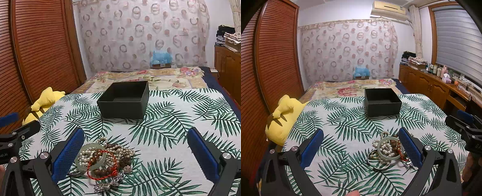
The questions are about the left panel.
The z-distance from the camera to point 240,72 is 1.0 m.
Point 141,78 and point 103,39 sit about 1.3 m from each other.
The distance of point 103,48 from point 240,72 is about 2.2 m.
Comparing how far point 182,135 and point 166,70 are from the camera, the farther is point 166,70.
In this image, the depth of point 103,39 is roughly 2.1 m.
